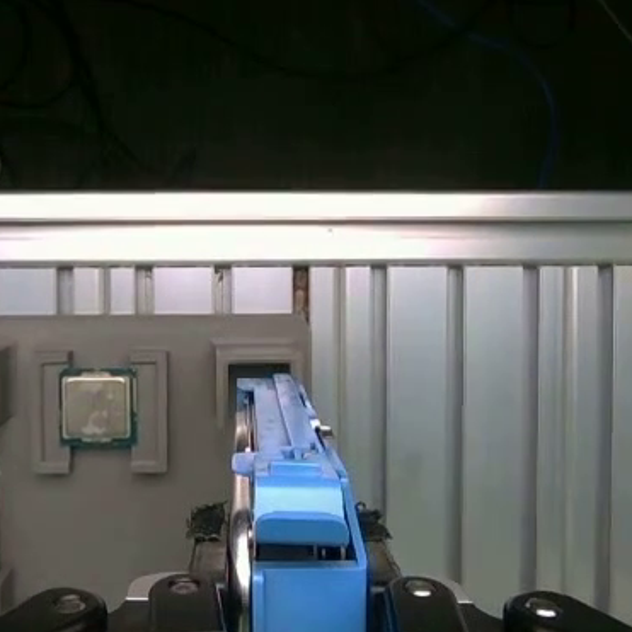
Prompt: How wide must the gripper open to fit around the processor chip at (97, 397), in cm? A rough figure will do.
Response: 3cm

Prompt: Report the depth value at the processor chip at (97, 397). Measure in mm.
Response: 320mm

